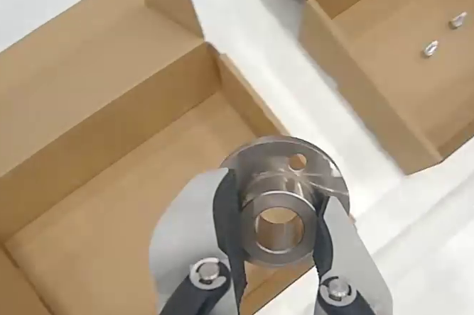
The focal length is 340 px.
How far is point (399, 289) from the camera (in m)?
0.377
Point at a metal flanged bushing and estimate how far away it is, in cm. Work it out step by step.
Location: (283, 177)
Edges: (274, 137), (304, 258)
Size in pixels = sqrt((304 - 274)^2 + (258 - 137)^2) = 125 px
Real size: about 5.0 cm
Depth = focal length * real size / size in pixels = 340 * 5.0 / 125 = 13.6 cm
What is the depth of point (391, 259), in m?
0.380
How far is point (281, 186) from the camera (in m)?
0.130
